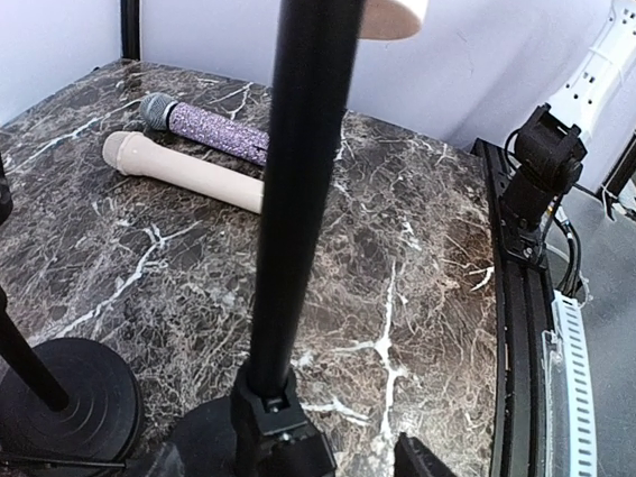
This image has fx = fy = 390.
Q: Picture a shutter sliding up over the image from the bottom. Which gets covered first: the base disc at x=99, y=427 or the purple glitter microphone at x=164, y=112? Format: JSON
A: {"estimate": "the base disc"}
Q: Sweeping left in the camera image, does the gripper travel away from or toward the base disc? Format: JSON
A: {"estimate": "toward"}
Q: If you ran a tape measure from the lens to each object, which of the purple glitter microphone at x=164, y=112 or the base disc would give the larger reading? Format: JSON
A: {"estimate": "the purple glitter microphone"}
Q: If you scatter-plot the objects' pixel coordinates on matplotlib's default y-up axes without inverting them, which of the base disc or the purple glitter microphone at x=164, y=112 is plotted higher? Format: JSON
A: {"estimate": "the base disc"}
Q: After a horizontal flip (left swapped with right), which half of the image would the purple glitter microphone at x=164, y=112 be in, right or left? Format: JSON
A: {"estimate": "right"}
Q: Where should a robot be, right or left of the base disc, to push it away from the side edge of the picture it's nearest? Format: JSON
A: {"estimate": "left"}
